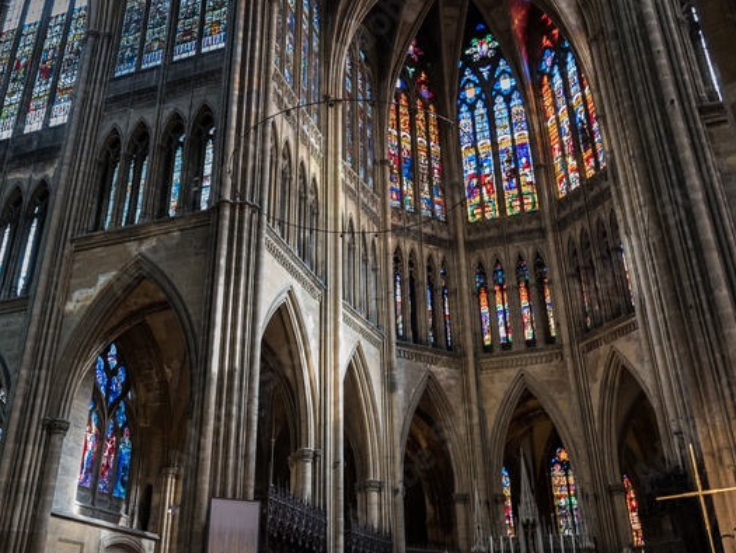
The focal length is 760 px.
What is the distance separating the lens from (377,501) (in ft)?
65.4

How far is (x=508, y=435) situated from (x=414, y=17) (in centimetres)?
1433

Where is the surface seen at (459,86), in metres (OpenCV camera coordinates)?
(3.20, -6.76, 26.84)

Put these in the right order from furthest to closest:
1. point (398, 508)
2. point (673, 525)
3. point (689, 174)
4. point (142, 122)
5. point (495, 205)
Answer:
1. point (495, 205)
2. point (398, 508)
3. point (142, 122)
4. point (673, 525)
5. point (689, 174)

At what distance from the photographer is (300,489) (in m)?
16.6

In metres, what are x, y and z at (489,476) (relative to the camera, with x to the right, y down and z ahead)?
(3.31, 5.45, 21.85)

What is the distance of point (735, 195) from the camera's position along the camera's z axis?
13.0 m

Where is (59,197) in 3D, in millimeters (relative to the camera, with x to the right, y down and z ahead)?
(-6951, -1785, 16655)

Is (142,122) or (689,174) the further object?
(142,122)

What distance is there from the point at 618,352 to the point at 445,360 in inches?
198

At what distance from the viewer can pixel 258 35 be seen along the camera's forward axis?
55.6 ft

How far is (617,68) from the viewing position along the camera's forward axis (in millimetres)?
13468

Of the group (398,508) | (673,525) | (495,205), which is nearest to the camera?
(673,525)

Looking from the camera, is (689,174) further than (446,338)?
No

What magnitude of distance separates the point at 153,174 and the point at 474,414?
11557 millimetres

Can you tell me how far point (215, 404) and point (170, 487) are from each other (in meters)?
6.43

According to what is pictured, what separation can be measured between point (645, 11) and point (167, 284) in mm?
10096

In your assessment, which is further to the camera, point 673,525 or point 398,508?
point 398,508

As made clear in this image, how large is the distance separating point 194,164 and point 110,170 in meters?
2.38

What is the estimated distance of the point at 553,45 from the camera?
83.7 feet

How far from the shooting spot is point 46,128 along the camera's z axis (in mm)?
18772

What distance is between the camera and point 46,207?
1794 cm

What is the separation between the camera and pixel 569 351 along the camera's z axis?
22.0 metres
